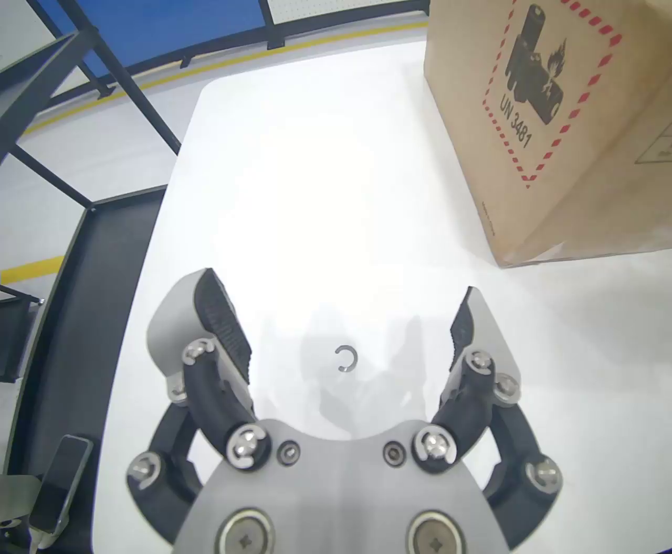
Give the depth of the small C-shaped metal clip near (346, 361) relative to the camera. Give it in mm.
I'd say 185 millimetres.
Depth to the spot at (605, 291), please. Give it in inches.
7.1 inches.
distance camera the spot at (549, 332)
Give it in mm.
Estimated at 174 millimetres.
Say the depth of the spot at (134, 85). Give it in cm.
That's 42.5 centimetres.
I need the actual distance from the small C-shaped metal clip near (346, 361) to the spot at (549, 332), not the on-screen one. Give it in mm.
Roughly 147 millimetres.
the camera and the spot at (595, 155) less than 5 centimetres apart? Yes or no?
no
